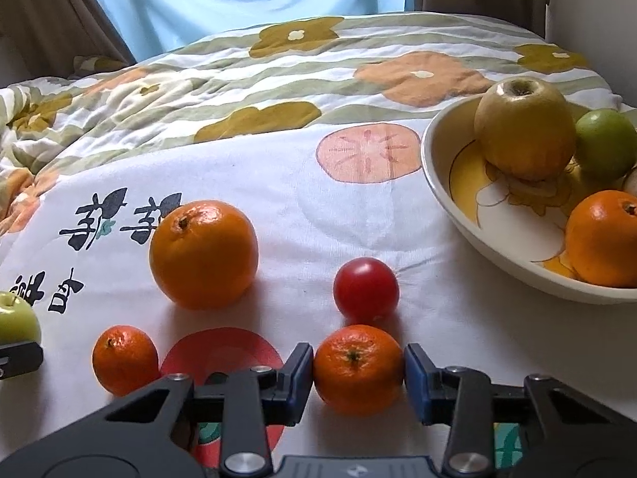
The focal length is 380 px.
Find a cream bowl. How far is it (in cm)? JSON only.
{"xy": [529, 275], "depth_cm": 16.6}
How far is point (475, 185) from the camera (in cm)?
24.1
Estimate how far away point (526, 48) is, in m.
0.858
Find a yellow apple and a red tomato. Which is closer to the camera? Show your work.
Yellow apple: pixel (524, 127), depth ≈ 20.8 cm
Red tomato: pixel (366, 289), depth ≈ 17.7 cm
Compare the depths: 17.7 < 20.8
Closer to the camera: red tomato
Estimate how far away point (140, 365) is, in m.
0.160
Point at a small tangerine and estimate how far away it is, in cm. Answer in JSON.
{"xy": [358, 368], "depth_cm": 12.6}
